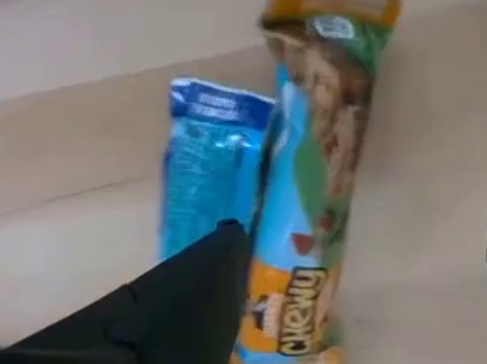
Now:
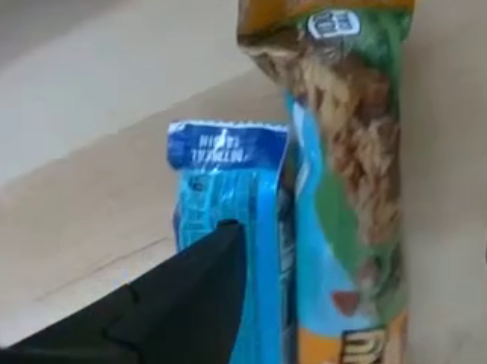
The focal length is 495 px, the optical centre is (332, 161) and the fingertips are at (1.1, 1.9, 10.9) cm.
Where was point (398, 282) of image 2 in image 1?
[341, 237]
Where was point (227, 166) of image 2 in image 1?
[221, 122]
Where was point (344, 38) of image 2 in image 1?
[342, 40]
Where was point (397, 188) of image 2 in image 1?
[356, 160]
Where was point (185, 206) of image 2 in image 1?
[178, 147]
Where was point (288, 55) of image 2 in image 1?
[297, 43]
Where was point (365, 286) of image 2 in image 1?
[319, 233]
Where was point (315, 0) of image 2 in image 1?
[323, 6]
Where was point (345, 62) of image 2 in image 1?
[339, 58]
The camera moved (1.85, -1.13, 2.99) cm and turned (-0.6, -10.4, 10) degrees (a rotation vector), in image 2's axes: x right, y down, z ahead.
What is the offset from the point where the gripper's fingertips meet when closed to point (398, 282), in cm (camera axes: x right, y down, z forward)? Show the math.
Match in image 1: (341, 237)
Lens distortion: small
With the camera's turn undone = (341, 237) rotated by (0.6, 10.4, -10) degrees = (445, 223)
Shift in y = 223 − 282 = -59 px
Pixels from centre = 223 − 161 = 62 px
Depth = (focal length × move down − pixels from centre × move ahead) ÷ shift = (495 × (-1.13) − 62 × 2.99) ÷ (-59) = (-559.35 − 185.38) ÷ (-59) = -744.73 ÷ (-59) = 12.6 cm
Right of the camera = (x − centre x) × depth ÷ focal length = (398 − 332) × 12.6 ÷ 495 = 1.7 cm
Down from the camera = (y − centre y) × depth ÷ focal length = (282 − 161) × 12.6 ÷ 495 = 3.1 cm
From the fingertips = (right, down, depth) − fingertips = (1.7, 3.1, 12.6) − (1.1, 1.9, 10.9) = (0.6, 1.2, 1.7) cm
Between the fingers? maybe
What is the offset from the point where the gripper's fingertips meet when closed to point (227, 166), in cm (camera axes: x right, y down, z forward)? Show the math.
Match in image 1: (221, 122)
Lens distortion: small
With the camera's turn undone = (221, 122) rotated by (0.6, 10.4, -10) degrees = (307, 129)
Shift in x = 307 − 227 = 80 px
Pixels from centre = 307 − 332 = -25 px
Depth = (focal length × move right − pixels from centre × move ahead) ÷ shift = (495 × 1.85 − (-25) × 2.99) ÷ 80 = (915.75 − (-74.75)) ÷ 80 = 990.5 ÷ 80 = 12.4 cm
Right of the camera = (x − centre x) × depth ÷ focal length = (227 − 332) × 12.4 ÷ 495 = -2.6 cm
Down from the camera = (y − centre y) × depth ÷ focal length = (166 − 161) × 12.4 ÷ 495 = 0.1 cm
From the fingertips = (right, down, depth) − fingertips = (-2.6, 0.1, 12.4) − (1.1, 1.9, 10.9) = (-3.7, -1.8, 1.5) cm
Between the fingers? no
